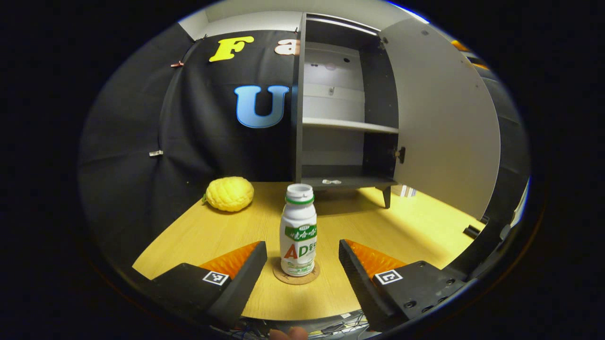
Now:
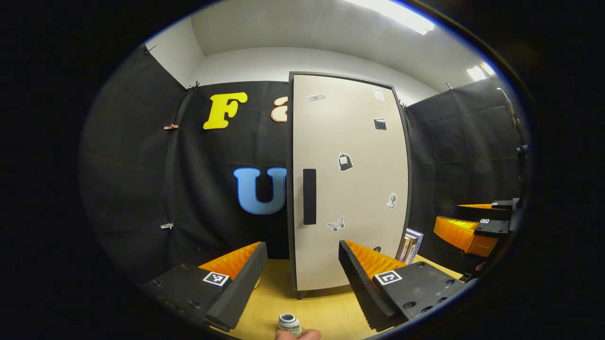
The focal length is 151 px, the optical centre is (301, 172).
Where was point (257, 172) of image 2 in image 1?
[258, 88]
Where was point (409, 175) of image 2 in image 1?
[398, 85]
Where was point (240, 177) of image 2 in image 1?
[241, 93]
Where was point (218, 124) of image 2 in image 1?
[224, 57]
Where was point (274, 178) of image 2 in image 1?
[274, 94]
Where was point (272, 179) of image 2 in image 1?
[272, 95]
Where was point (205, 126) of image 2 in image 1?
[211, 59]
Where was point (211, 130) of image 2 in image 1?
[217, 61]
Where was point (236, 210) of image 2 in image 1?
[233, 127]
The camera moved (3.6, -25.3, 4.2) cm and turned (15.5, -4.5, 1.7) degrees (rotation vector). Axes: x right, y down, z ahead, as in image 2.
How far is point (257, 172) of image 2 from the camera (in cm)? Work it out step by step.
Match in image 1: (258, 88)
Lens distortion: too large to triangulate
Estimated depth ≈ 67.6 cm
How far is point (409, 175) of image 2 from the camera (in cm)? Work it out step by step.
Match in image 1: (398, 85)
Lens distortion: too large to triangulate
Estimated depth ≈ 36.2 cm
